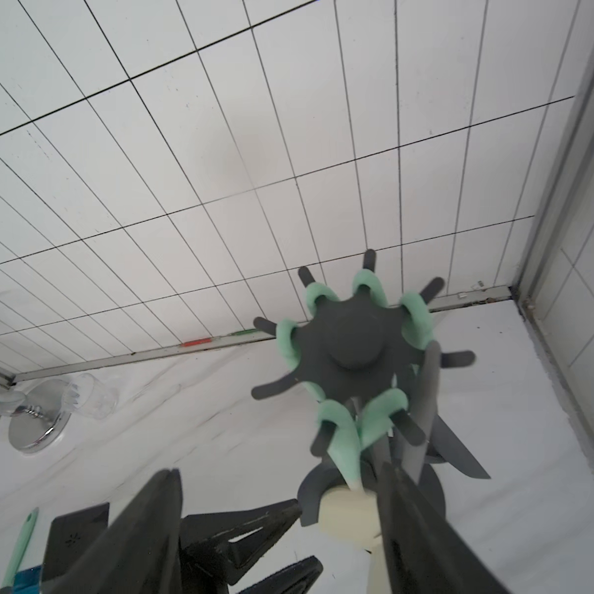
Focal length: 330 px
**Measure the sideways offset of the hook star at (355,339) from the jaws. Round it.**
Right 4 cm

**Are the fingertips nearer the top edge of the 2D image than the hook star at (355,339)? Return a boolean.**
False

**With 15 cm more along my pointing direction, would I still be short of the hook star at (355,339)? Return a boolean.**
False

